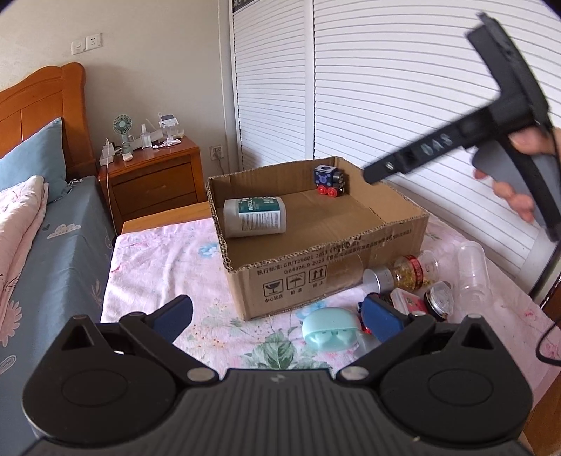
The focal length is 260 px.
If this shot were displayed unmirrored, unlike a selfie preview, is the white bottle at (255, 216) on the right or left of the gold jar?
Left.
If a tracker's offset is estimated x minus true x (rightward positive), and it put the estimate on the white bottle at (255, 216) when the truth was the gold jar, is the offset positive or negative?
Negative.
